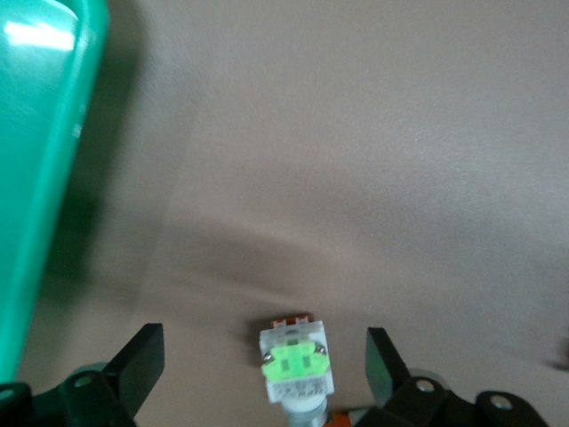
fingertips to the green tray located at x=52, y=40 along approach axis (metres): 0.015
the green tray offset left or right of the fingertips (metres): 0.104 left
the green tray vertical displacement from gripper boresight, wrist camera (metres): 0.148 up
